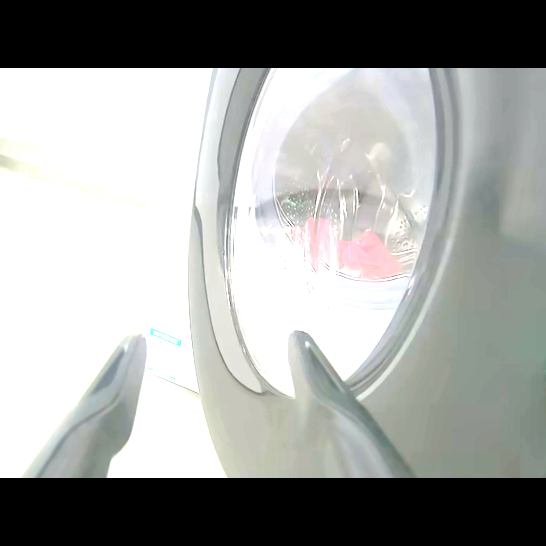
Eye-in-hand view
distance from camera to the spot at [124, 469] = 53.9 centimetres
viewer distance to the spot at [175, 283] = 58.9 centimetres
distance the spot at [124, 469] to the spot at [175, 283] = 31.4 centimetres
